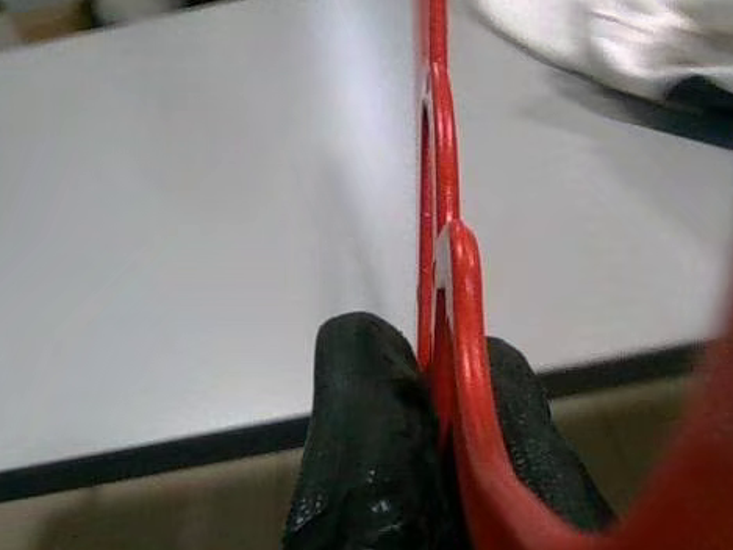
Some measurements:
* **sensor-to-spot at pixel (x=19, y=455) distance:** 20 cm
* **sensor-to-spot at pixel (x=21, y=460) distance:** 20 cm
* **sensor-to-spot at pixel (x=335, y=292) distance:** 24 cm
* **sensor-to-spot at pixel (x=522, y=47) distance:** 41 cm
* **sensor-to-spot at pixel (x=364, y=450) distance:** 6 cm
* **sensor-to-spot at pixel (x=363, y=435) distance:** 6 cm
